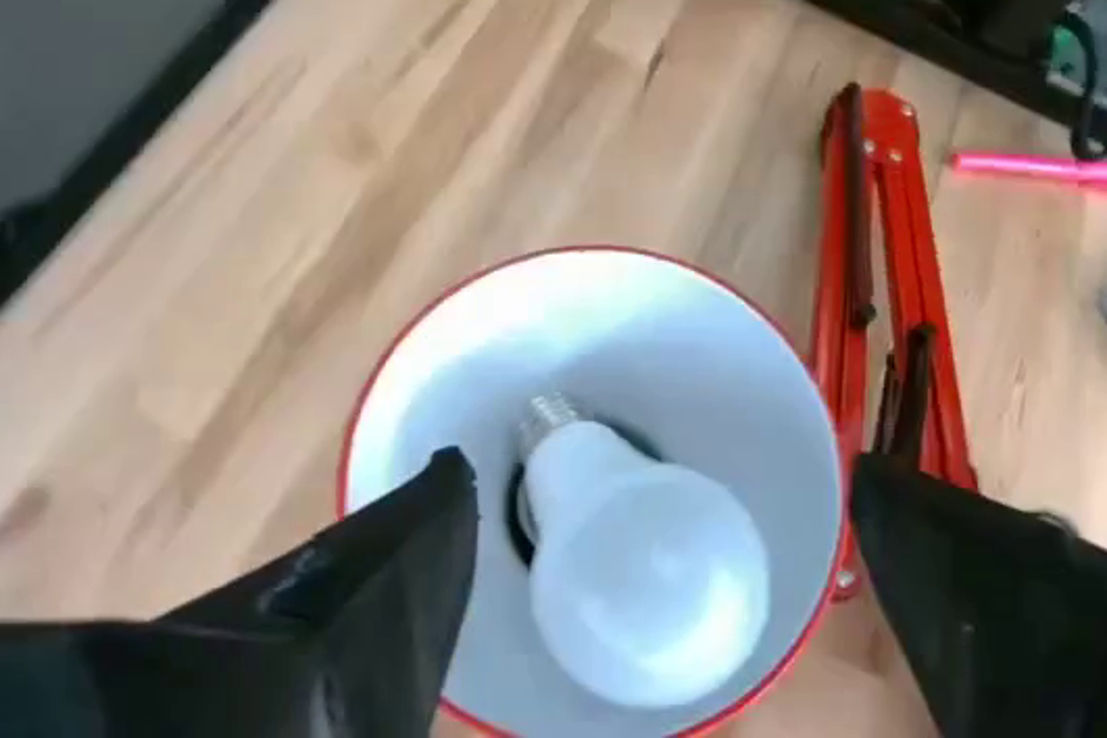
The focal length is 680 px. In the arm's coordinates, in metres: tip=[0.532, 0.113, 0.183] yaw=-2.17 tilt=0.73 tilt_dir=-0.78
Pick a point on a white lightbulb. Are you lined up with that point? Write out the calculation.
White lightbulb: pixel (647, 561)
Spot straight below the gripper: (626, 515)
Offset right in the picture ≈ 0.004 m
Offset up in the picture ≈ -0.009 m
Picture right, in the arm's axes = (cos(yaw), sin(yaw)) = (cos(-2.17), sin(-2.17)) = (-0.564, -0.826)
Picture up, in the arm's axes = (-sin(yaw), cos(yaw)) = (0.826, -0.564)
Move = offset right · picture right + offset up · picture up = 0.004 · (-0.564, -0.826) + (-0.009) · (0.826, -0.564) = (-0.010, 0.002) m
Target = tip + move = (0.532, 0.113) + (-0.010, 0.002) = (0.522, 0.115) m
Length of the move = √((-0.010)² + 0.002²) = 0.010 m
Lined up (within 0.02 m)? 0.010 < 0.02, so yes
